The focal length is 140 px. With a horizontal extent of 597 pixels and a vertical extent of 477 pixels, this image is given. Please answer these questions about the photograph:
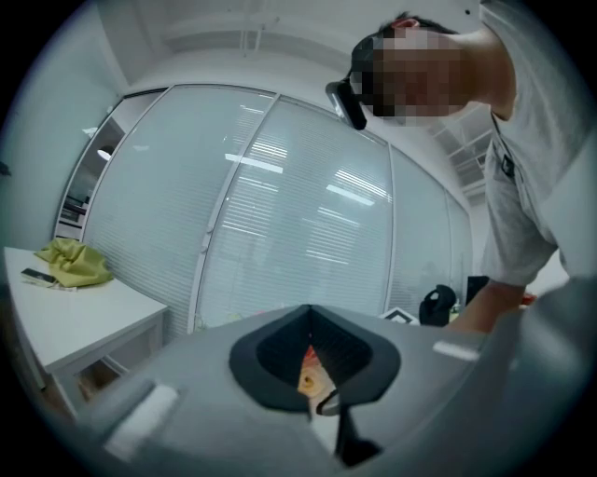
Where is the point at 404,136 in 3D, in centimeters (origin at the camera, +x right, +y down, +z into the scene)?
(121.5, -120.8, 122.8)

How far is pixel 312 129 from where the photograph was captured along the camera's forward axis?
0.88m

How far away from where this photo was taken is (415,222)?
40.04 inches

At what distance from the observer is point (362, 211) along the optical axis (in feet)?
2.86

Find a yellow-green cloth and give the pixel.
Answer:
[74,264]

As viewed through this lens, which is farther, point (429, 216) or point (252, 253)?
point (429, 216)

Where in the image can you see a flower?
(308, 377)

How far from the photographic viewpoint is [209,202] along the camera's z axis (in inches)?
24.42

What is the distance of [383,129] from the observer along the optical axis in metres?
1.13

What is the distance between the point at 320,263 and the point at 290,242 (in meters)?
0.20

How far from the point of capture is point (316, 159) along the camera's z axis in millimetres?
837

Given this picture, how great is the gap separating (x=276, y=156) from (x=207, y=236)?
1.922 ft

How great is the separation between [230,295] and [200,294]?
152 mm

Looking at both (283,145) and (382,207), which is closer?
(283,145)

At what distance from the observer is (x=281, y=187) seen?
0.74 m

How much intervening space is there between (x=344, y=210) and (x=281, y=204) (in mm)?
387

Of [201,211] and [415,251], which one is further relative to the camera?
[415,251]

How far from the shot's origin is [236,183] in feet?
2.23

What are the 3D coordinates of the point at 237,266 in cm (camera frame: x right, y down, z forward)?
(-30.5, 13.8, 62.6)
